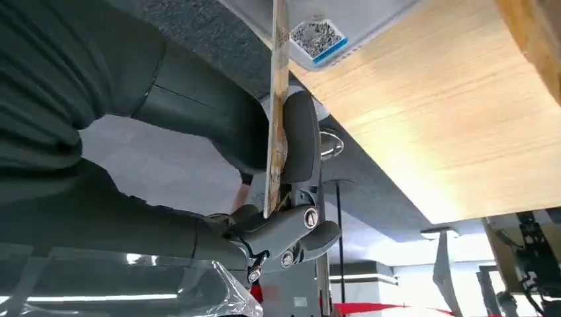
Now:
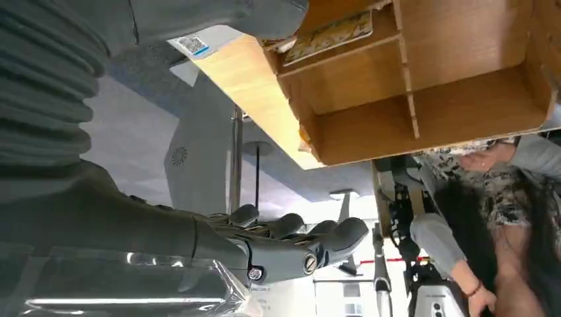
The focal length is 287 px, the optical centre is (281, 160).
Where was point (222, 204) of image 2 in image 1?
hidden
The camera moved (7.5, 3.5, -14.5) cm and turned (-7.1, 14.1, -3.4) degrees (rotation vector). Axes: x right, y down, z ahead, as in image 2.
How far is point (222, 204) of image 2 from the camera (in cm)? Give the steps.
In image 1: hidden, so can't triangulate
Estimated depth ≈ 123.4 cm
